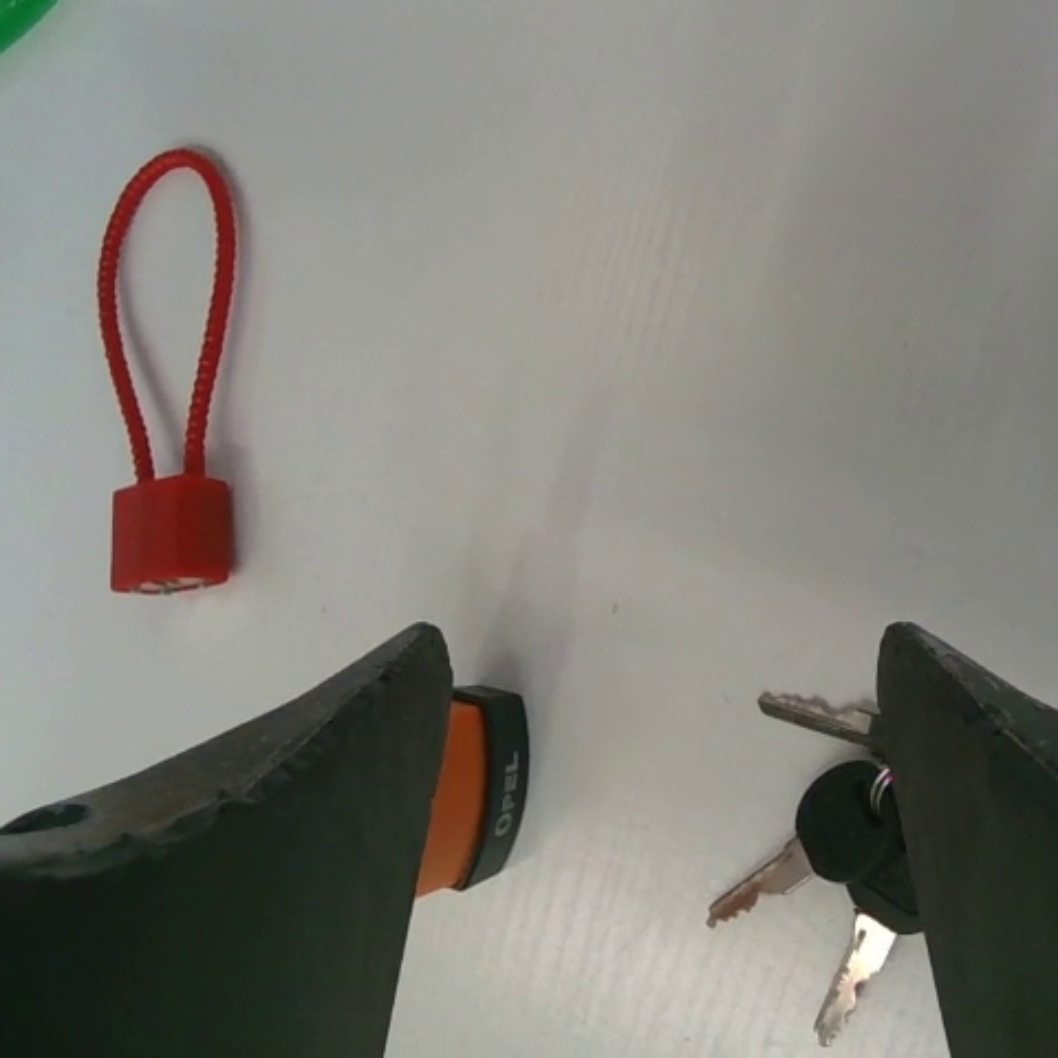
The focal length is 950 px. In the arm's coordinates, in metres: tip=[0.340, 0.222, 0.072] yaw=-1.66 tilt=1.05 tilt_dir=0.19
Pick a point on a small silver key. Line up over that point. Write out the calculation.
Small silver key: pixel (783, 871)
Where the gripper would land: (796, 637)
Error right in the image ≈ -0.004 m
Error up in the image ≈ -0.050 m
Image right, in the arm's axes = (cos(yaw), sin(yaw)) = (cos(-1.66), sin(-1.66)) = (-0.089, -0.996)
Image up, in the arm's axes = (-sin(yaw), cos(yaw)) = (0.996, -0.089)
Move = error right · image right + error up · image up = -0.004 · (-0.089, -0.996) + (-0.050) · (0.996, -0.089) = (-0.049, 0.008) m
Target = tip + move = (0.340, 0.222) + (-0.049, 0.008) = (0.291, 0.230) m
Distance to move = √((-0.049)² + 0.008²) = 0.050 m
Lined up to begin with (within 0.02 m)? 0.050 ≥ 0.02, so no
